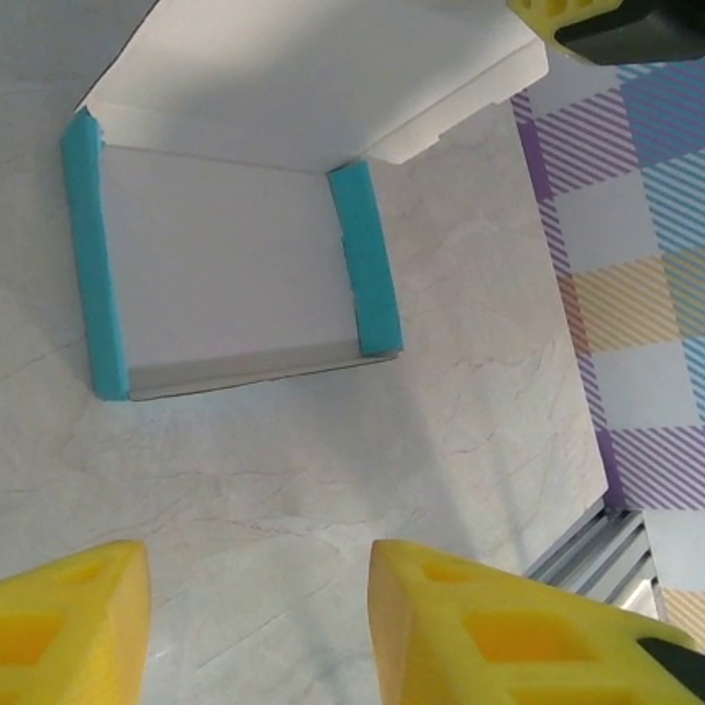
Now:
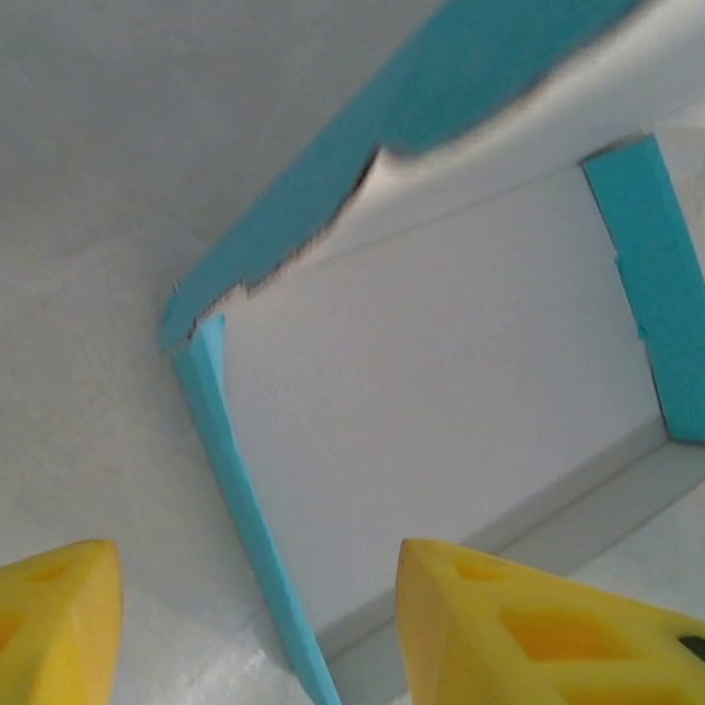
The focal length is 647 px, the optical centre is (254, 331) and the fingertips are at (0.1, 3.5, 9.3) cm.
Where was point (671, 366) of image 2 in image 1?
[367, 310]
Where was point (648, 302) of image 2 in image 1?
[358, 269]
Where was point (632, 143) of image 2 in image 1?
[354, 165]
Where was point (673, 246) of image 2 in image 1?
[374, 238]
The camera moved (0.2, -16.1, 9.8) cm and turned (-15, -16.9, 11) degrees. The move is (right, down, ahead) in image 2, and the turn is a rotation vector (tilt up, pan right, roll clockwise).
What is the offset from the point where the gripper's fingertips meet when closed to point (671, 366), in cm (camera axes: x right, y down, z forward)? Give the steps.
Same point in image 1: (367, 310)
Lens distortion: small
Corrected for the turn = (367, 310) rotated by (15, 16.9, -11) degrees = (567, 77)
Parallax in y = 77 − 366 = -289 px
Pixels from centre = 77 − 331 = -254 px
Depth = (focal length × move down − pixels from centre × move ahead) / parallax = (647 × (-16.1) − (-254) × 9.8) / (-289) = (-10416.7 − (-2489.2)) / (-289) = -7927.5 / (-289) = 27.4 cm
Right of the camera ≈ 17.9 cm
Down from the camera ≈ 1.5 cm
Offset = (right, down, depth) − fingertips = (17.9, 1.5, 27.4) − (0.1, 3.5, 9.3) = (17.8, -2.0, 18.1) cm
Would closing now pinch that exact spot? no
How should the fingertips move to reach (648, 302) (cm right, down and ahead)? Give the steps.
Same point in image 1: (358, 269)
Lens distortion: small
Corrected for the turn = (358, 269) rotated by (15, 16.9, -11) degrees = (550, 30)
Parallax in y = 30 − 302 = -272 px
Pixels from centre = 30 − 331 = -301 px
Depth = (focal length × move down − pixels from centre × move ahead) / parallax = (647 × (-16.1) − (-301) × 9.8) / (-272) = (-10416.7 − (-2949.8)) / (-272) = -7466.9 / (-272) = 27.5 cm
Right of the camera ≈ 17.0 cm
Down from the camera ≈ -1.3 cm
Offset = (right, down, depth) − fingertips = (17.0, -1.3, 27.5) − (0.1, 3.5, 9.3) = (16.9, -4.8, 18.2) cm
Would closing now pinch that exact spot? no
